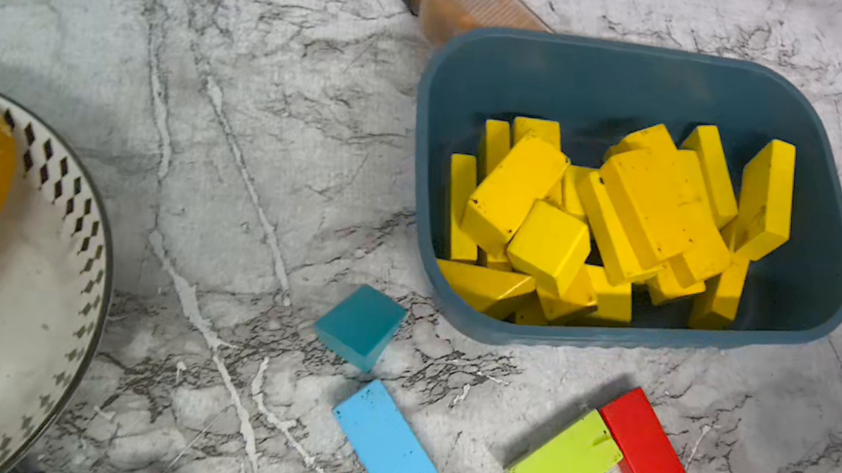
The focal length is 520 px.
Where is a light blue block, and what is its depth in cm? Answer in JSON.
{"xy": [390, 452], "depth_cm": 25.6}
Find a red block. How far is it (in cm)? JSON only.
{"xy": [653, 468], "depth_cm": 28.0}
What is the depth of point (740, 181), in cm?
34.4
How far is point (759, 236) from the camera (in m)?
0.288
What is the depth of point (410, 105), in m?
0.325
